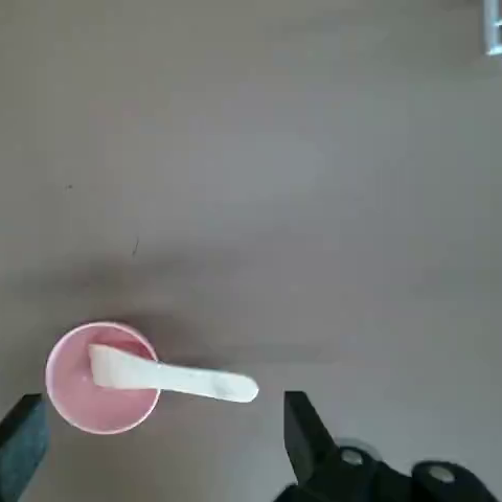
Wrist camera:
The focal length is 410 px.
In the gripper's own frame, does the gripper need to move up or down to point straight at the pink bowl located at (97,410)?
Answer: down
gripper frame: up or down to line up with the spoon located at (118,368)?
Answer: down
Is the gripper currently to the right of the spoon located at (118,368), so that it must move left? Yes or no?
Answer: yes
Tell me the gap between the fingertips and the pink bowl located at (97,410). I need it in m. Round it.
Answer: 0.32 m
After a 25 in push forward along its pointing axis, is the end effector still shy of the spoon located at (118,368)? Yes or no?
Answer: no
